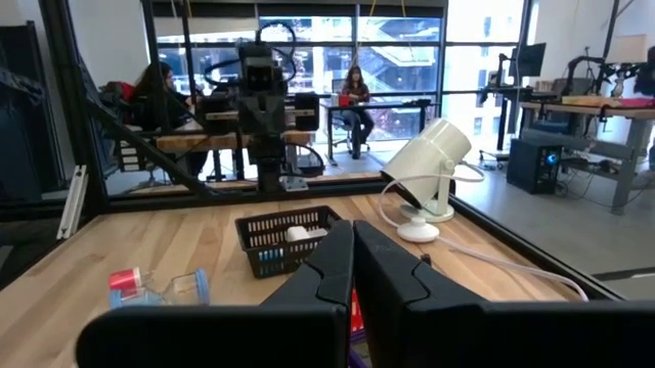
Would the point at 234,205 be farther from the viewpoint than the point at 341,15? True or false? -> False
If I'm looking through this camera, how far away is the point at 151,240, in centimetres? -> 57.2 cm
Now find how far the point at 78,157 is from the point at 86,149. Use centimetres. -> 2.4 cm
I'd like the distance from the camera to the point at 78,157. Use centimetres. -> 66.5 cm
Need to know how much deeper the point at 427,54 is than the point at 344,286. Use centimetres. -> 446.5 cm
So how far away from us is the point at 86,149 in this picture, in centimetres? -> 66.4 cm
